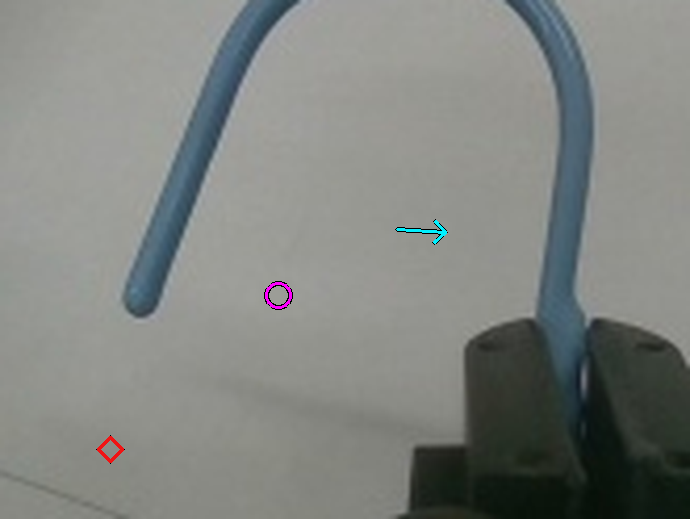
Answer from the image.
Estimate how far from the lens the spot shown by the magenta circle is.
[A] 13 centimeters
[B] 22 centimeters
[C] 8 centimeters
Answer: B
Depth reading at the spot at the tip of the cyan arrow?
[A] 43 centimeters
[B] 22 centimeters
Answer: B
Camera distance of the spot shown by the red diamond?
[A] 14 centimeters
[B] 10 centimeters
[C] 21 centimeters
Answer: C
